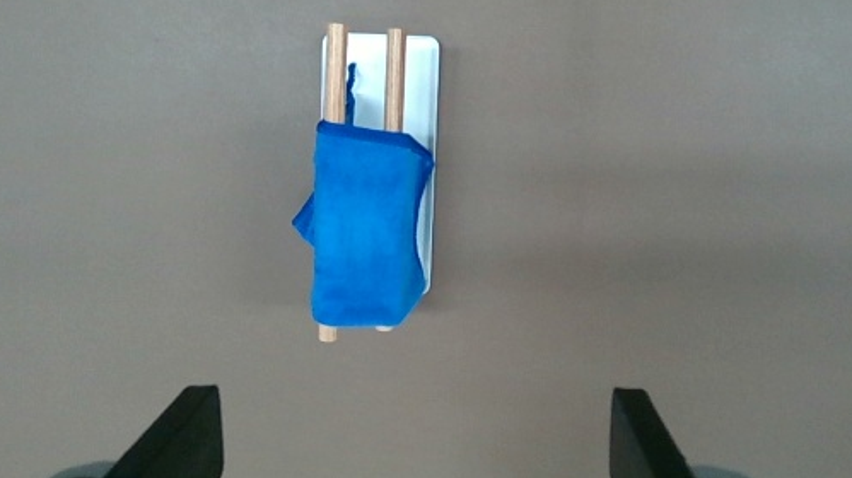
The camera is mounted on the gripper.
Lateral shift needed to align the end effector with the rods at [393, 77]?
3.9 centimeters left.
Would the gripper still be short of the towel at [367, 226] after advancing 20 centimeters in the direction it points? (Y/N)
Y.
For the next grasp on the towel at [367, 226], shift left or shift right?
Left.
How far ahead along the tool axis is the rods at [393, 77] from the TCP?
Approximately 35.3 centimeters.
To aim straight at the rods at [393, 77], how far up or down in the gripper's frame should the gripper travel?
10.8 centimeters up.
